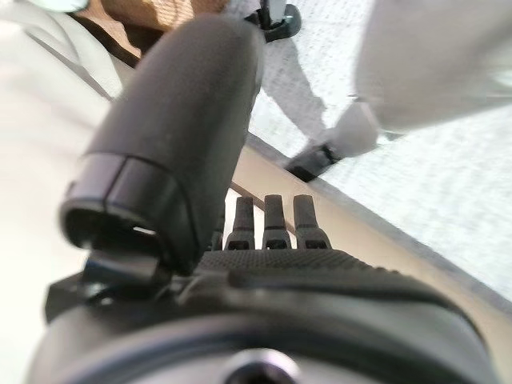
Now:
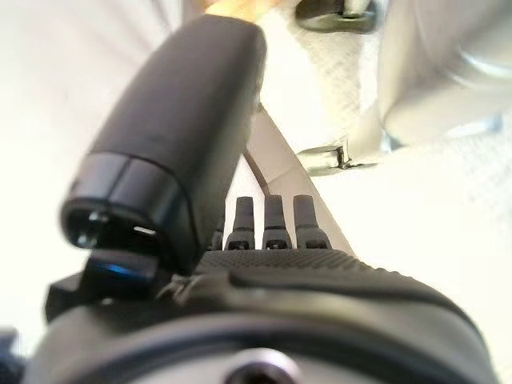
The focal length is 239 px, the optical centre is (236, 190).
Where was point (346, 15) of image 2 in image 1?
[269, 28]
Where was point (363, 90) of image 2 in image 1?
[312, 84]
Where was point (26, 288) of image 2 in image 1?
out of view
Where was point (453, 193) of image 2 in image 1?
[434, 140]
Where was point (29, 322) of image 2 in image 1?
out of view
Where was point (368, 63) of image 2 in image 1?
[306, 60]
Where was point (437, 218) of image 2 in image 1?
[431, 168]
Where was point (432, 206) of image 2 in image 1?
[422, 160]
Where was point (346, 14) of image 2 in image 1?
[268, 27]
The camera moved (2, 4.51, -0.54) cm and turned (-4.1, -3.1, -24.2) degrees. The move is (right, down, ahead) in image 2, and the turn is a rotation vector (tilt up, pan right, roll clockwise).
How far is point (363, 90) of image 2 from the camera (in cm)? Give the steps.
Same point in image 1: (312, 84)
Lens distortion: small
Corrected for the turn = (312, 84) rotated by (4.1, 3.1, 24.2) degrees = (371, 107)
Parallax in y = 107 - 90 = 17 px
Pixels from centre = 107 - 190 = -83 px
Depth = (focal length * move down - pixels from centre * move ahead) / parallax = (239 * 4.51 - (-83) * (-0.54)) / 17 = (1077.89 - 44.82) / 17 = 1033.07 / 17 = 60.8 cm
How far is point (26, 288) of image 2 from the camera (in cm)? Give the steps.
Same point in image 1: out of view, so can't triangulate
Estimated depth ≈ 28.7 cm
